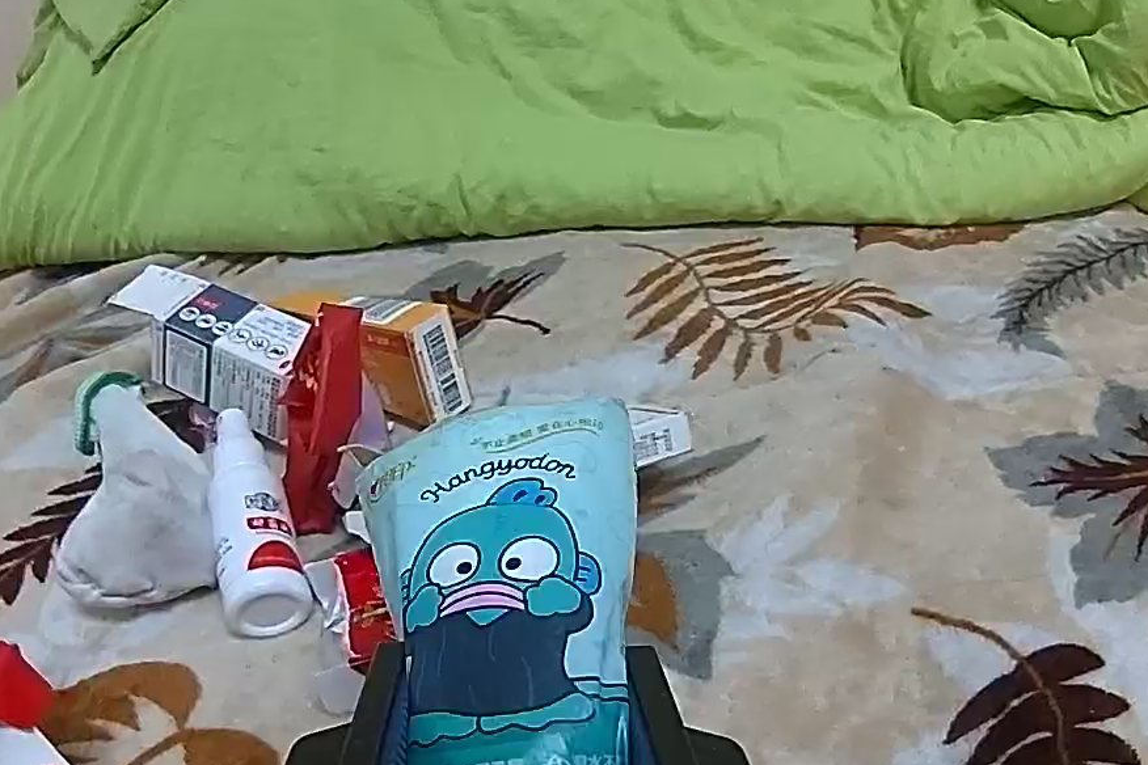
Operator: Suppose the small white spray bottle @ x=264, y=591 stays put and the cartoon fish gets nudged toward it. Seen from the camera, does the cartoon fish slide left or right?
Robot: left
Operator: If a scanner read the photo column by column starting from the right, which would it reach first: the cartoon fish or the small white spray bottle @ x=264, y=591?
Robot: the cartoon fish
